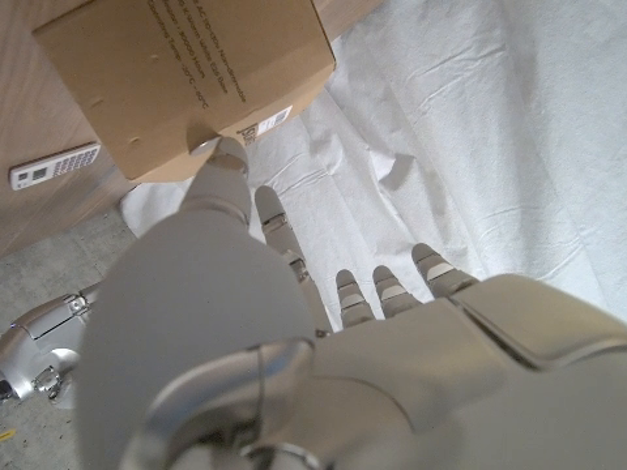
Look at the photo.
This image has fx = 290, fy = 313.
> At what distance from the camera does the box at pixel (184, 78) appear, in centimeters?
16.6 cm
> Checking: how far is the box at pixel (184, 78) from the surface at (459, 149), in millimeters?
473 mm
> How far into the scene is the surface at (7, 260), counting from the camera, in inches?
24.5 in
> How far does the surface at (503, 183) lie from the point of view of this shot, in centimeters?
49.7 cm
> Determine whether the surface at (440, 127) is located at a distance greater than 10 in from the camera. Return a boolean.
true
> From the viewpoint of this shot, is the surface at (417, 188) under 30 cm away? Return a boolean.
false
